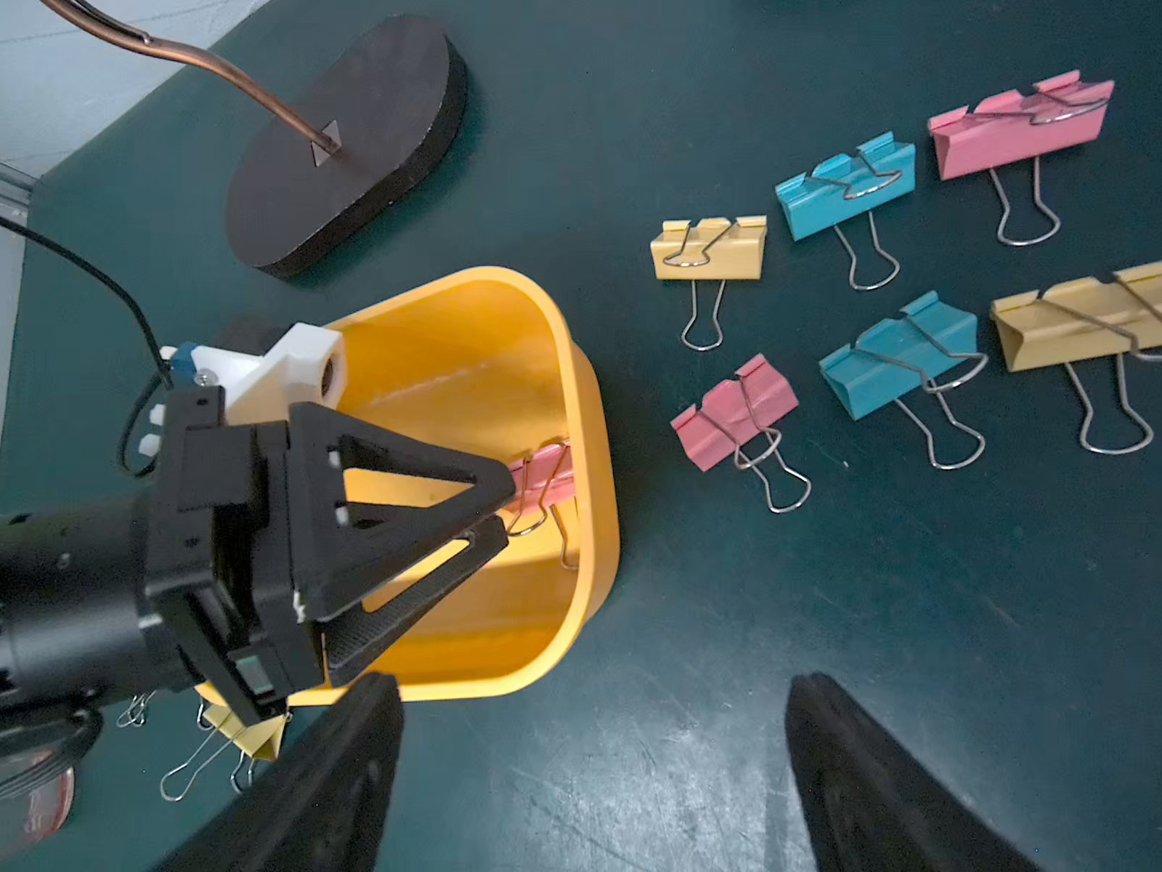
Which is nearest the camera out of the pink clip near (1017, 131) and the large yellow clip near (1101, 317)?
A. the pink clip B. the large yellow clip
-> B. the large yellow clip
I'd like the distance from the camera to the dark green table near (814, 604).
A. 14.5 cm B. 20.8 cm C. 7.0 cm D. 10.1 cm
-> B. 20.8 cm
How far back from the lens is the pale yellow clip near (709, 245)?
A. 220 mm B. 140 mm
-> A. 220 mm
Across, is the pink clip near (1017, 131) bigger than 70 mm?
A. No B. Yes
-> A. No
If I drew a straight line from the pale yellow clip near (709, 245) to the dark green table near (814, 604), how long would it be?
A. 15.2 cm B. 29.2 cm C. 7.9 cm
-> A. 15.2 cm
